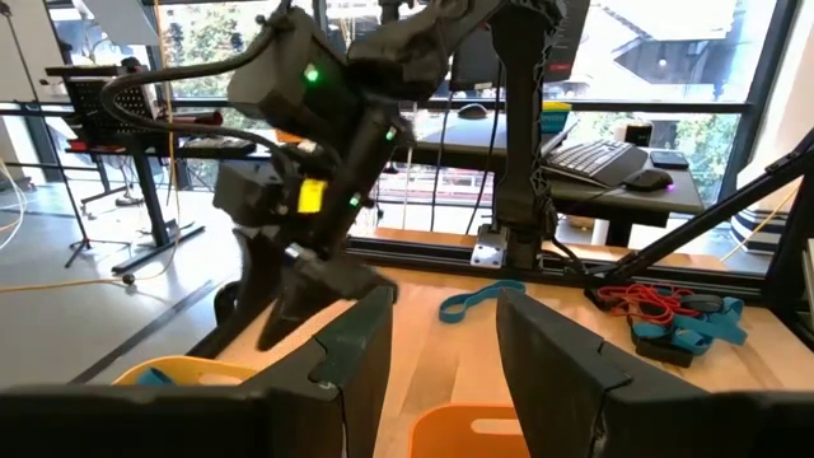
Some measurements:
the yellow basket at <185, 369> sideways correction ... 21.6 cm left
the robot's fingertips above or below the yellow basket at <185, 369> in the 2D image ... above
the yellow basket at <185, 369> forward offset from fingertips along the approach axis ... 20.9 cm
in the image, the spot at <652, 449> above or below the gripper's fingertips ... below
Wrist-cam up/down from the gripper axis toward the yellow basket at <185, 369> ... down
